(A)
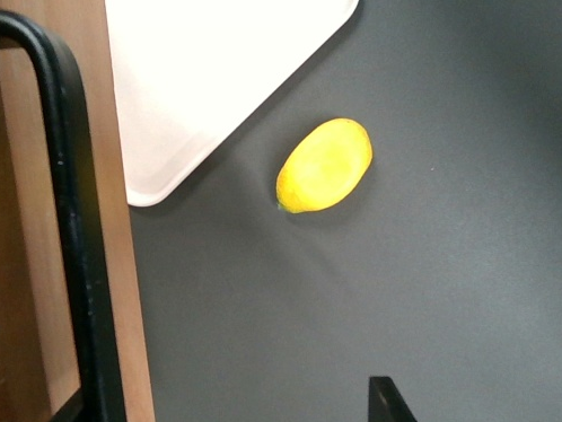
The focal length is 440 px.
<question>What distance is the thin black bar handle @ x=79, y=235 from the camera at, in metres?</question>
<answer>0.110</answer>
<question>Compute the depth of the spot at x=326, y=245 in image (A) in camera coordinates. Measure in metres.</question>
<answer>0.374</answer>
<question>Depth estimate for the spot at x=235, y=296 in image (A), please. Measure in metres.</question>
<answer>0.389</answer>
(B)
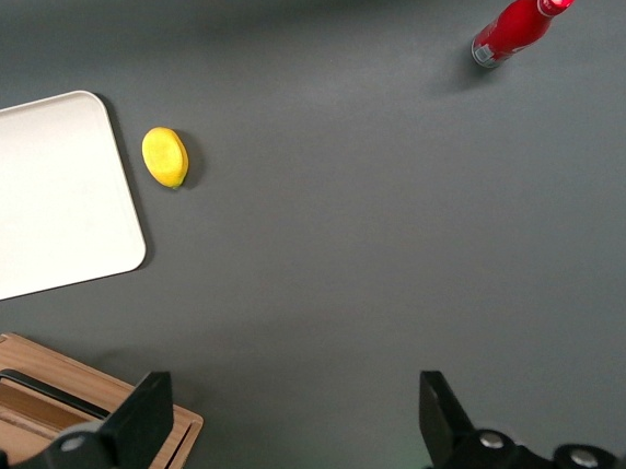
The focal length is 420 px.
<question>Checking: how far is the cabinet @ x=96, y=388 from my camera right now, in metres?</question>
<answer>0.633</answer>
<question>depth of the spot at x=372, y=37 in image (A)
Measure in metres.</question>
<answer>0.350</answer>
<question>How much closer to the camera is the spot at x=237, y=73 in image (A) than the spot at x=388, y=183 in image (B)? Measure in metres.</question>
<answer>0.254</answer>
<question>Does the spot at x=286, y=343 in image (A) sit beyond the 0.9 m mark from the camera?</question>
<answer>No</answer>
